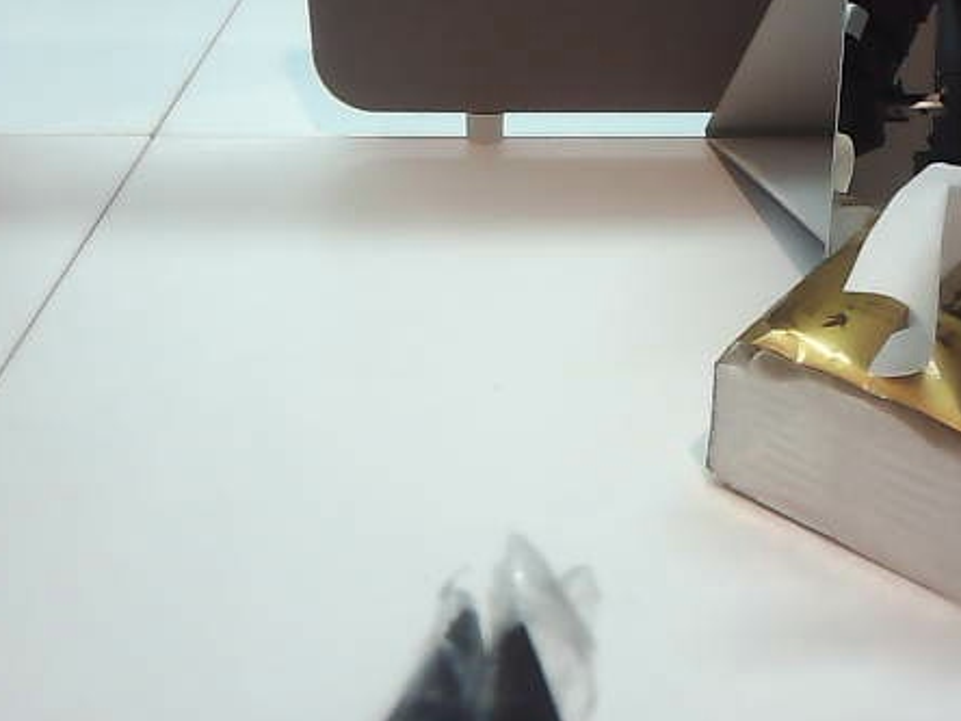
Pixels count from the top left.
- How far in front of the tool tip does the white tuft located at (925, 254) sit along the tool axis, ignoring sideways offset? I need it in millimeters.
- 201 millimeters
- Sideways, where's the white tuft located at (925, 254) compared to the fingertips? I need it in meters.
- Right by 0.113 meters
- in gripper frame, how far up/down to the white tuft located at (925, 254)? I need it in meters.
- Down by 0.065 meters
